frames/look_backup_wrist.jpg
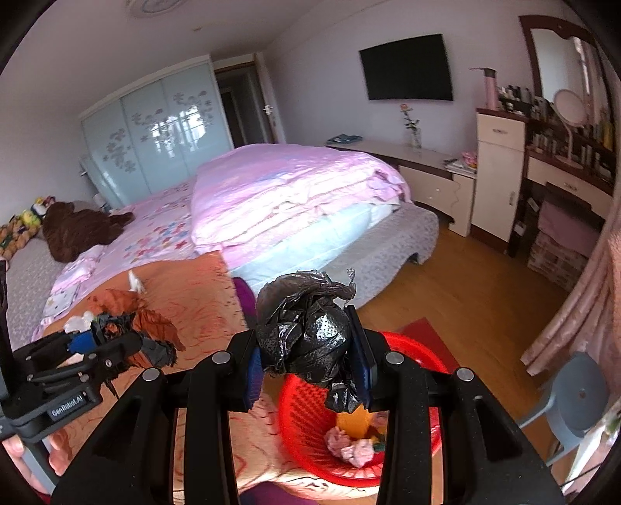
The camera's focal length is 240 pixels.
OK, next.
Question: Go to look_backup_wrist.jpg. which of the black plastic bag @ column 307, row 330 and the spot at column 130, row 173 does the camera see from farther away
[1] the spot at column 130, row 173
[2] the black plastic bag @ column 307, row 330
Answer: [1]

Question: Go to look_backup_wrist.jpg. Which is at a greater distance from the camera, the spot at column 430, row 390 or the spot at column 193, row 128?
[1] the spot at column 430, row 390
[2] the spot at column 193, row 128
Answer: [2]

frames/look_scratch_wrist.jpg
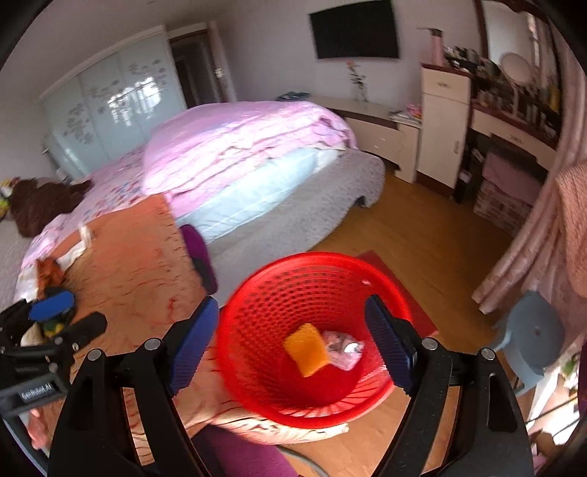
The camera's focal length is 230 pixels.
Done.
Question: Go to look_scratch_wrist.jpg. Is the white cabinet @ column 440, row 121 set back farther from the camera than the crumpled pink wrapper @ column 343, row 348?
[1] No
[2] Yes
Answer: [2]

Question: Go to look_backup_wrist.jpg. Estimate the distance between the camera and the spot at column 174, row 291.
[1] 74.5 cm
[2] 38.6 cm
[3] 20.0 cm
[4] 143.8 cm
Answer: [2]

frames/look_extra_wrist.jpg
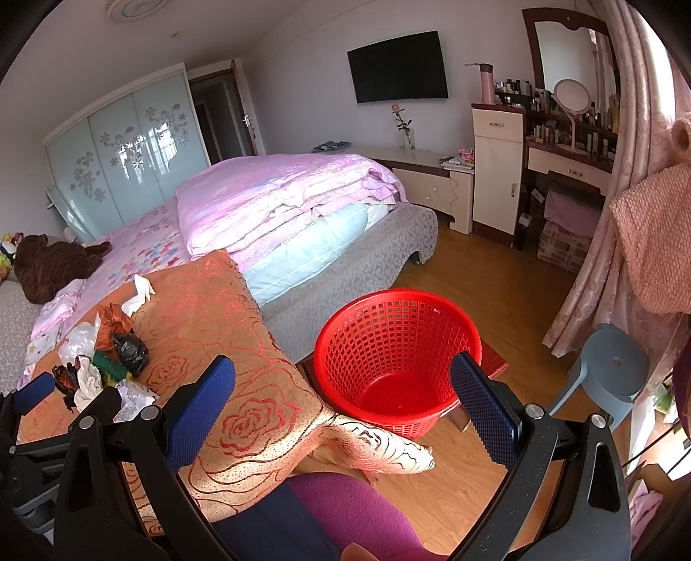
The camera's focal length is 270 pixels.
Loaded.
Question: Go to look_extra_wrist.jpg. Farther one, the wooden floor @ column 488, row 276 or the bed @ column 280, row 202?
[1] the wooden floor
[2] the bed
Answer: [1]

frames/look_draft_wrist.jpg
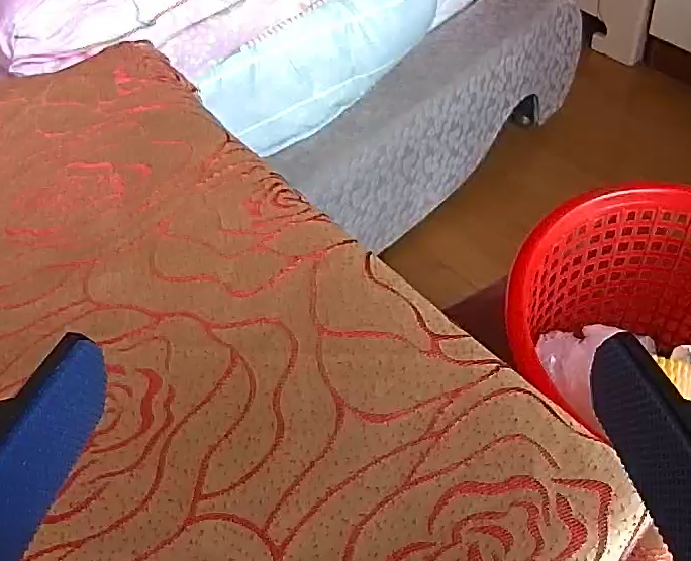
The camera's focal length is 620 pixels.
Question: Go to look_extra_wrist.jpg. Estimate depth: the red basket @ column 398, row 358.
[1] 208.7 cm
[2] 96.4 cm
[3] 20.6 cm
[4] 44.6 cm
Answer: [4]

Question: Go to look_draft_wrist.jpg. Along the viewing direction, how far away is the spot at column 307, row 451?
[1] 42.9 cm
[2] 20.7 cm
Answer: [2]

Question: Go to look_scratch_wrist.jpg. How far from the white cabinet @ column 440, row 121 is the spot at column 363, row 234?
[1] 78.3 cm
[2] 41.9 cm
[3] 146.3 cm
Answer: [1]

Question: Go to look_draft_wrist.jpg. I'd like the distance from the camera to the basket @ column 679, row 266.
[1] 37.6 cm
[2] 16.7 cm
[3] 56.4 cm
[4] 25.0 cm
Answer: [1]

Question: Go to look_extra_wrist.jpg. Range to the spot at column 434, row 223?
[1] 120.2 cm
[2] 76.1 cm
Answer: [1]

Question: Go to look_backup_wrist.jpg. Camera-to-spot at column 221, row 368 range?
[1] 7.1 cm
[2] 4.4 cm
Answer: [1]

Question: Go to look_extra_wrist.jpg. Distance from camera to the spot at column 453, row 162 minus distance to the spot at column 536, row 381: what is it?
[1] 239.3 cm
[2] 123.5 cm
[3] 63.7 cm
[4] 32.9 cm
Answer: [3]

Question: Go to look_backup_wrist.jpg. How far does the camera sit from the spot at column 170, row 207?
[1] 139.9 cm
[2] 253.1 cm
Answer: [1]

